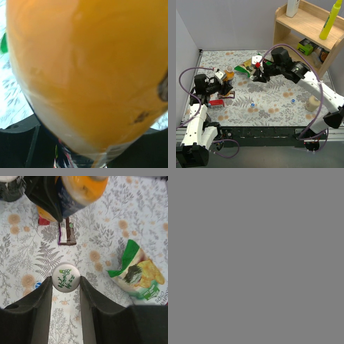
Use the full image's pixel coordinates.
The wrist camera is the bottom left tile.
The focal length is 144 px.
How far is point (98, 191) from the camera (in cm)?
17.6
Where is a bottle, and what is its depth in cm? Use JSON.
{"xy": [78, 187], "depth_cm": 16.9}
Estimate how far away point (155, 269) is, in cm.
42.7
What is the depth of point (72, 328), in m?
0.435
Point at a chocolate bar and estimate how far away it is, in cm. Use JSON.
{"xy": [67, 232], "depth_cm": 48.9}
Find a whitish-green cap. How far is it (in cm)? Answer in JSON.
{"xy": [66, 277], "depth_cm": 14.5}
